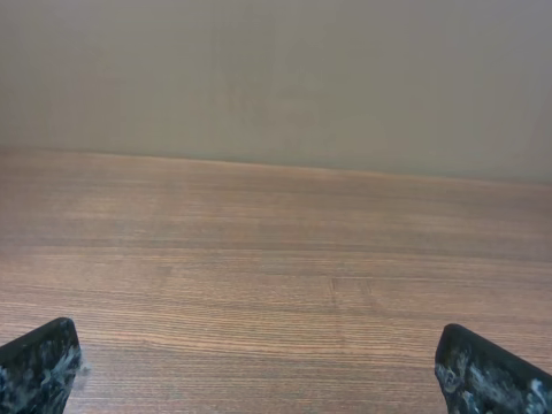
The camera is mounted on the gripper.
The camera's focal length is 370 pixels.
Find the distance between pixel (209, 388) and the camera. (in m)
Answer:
0.27 m
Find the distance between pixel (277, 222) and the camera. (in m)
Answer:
0.48 m
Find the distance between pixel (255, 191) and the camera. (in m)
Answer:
0.54 m
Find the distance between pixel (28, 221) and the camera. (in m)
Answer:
0.43 m
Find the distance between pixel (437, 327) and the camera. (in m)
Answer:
0.34 m
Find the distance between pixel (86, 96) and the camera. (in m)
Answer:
0.58 m
